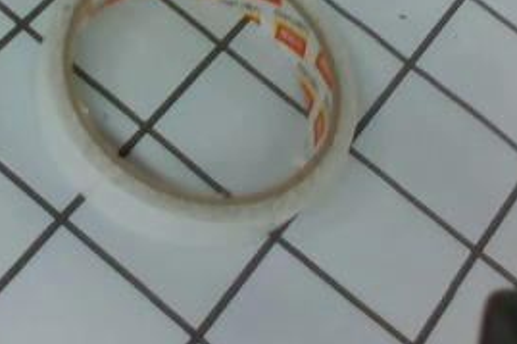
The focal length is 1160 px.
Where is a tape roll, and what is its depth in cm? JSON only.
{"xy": [281, 8], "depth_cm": 35.6}
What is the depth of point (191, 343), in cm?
31.1
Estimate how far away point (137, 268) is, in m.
0.317
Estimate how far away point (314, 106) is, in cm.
35.1
